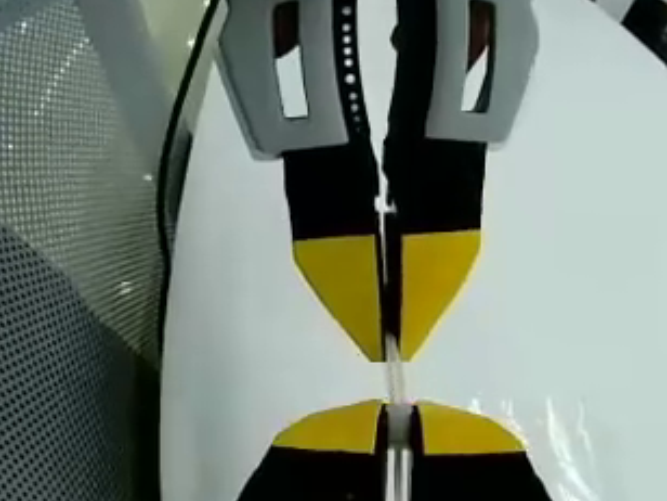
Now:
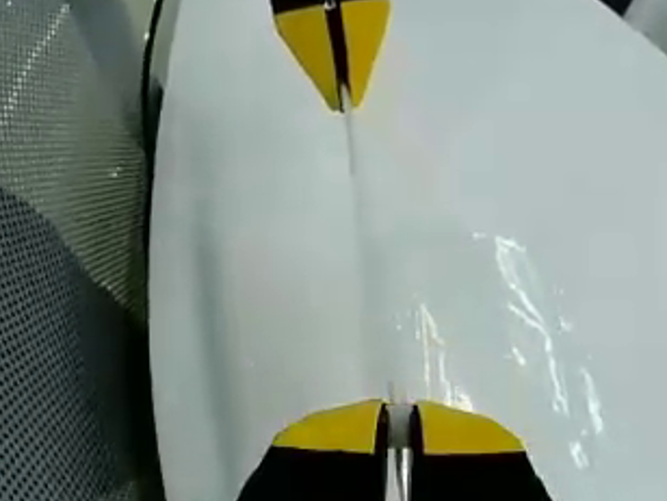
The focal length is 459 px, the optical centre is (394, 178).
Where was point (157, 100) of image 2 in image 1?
[184, 146]
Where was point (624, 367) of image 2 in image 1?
[646, 468]
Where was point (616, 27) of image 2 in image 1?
[662, 77]
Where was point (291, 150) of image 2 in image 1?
hidden
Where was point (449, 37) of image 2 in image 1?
hidden
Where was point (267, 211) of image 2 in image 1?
[292, 288]
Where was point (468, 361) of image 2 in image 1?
hidden
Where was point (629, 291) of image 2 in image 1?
[660, 386]
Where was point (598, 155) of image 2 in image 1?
[642, 229]
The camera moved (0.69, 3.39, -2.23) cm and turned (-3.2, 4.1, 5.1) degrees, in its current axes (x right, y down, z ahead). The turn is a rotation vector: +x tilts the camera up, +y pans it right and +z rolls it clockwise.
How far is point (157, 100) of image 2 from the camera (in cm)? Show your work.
In image 1: (184, 146)
Lens distortion: too large to triangulate
Estimated depth ≈ 31.5 cm
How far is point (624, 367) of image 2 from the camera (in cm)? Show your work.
In image 1: (646, 468)
Lens distortion: too large to triangulate
Estimated depth ≈ 27.0 cm
